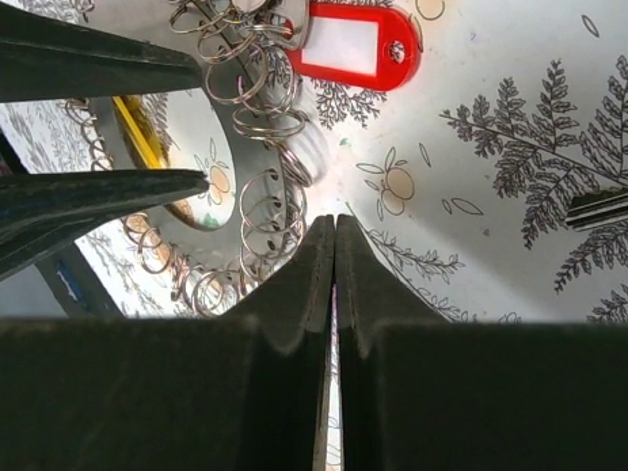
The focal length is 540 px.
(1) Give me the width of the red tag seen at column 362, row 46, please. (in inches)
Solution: roughly 0.9 in
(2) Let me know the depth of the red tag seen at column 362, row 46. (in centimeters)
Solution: Roughly 14.8 cm from the viewpoint.
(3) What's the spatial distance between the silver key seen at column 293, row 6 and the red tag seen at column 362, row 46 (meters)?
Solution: About 0.027 m apart.
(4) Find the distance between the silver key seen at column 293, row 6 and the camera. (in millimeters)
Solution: The camera is 159 mm from the silver key seen at column 293, row 6.
